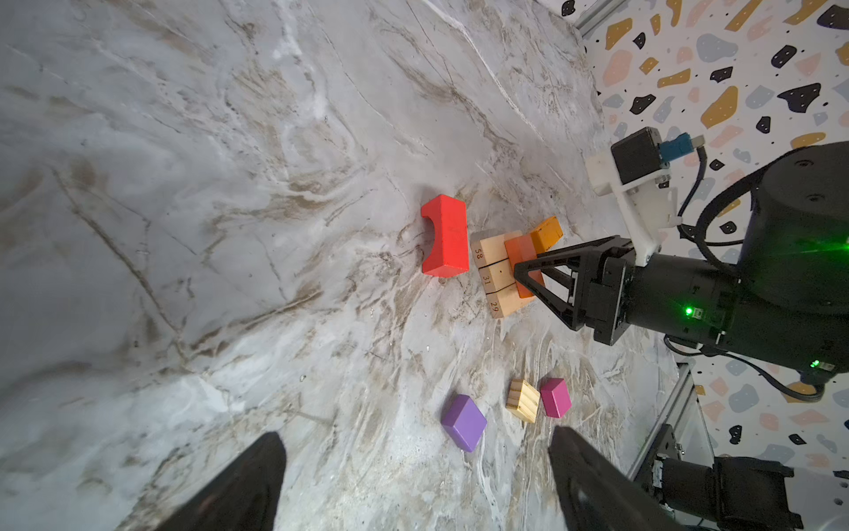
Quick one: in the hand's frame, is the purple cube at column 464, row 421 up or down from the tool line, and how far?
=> down by 120 mm
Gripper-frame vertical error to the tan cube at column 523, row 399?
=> down by 143 mm
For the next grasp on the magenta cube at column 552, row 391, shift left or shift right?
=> right
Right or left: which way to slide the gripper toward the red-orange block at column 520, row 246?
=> right
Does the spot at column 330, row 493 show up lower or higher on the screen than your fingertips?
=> lower
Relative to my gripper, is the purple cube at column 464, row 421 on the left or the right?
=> right
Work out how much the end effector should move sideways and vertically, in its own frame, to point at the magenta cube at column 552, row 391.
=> right by 147 mm; down by 161 mm
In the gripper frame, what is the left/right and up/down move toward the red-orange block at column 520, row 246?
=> right by 107 mm; down by 24 mm
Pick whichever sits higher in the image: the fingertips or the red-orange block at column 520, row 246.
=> the red-orange block at column 520, row 246
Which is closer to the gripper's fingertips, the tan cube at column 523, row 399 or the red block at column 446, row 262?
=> red block
